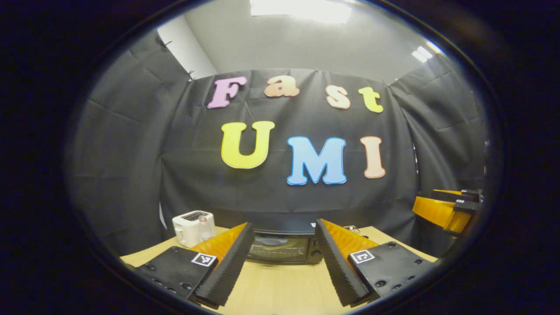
Operator: Find the real distance, not the image one, between the spot at pixel [314, 194] and the spot at pixel [345, 159].
1) 32.3 cm 2) 3.2 cm 3) 7.0 cm 4) 15.0 cm
Robot: 1)
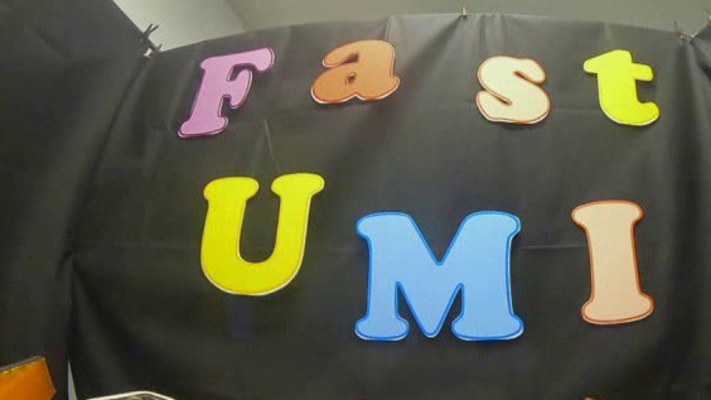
Operator: Find the real distance, not the image one, between the spot at pixel [691, 155] and the spot at pixel [417, 216].
1) 45.4 cm 2) 17.8 cm 3) 28.4 cm 4) 72.6 cm
Robot: 4)
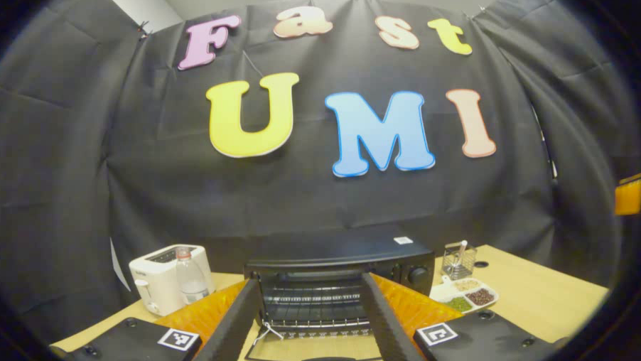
Operator: Find the real distance, not the image one, between the spot at pixel [480, 250] and the spot at pixel [465, 293].
1) 21.7 cm 2) 8.5 cm 3) 13.6 cm 4) 34.7 cm
Robot: 4)
